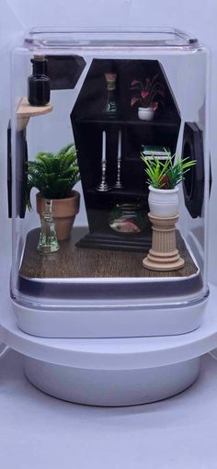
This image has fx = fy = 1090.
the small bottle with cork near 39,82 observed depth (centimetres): 41.0
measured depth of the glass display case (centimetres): 43.5
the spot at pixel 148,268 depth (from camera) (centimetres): 41.1
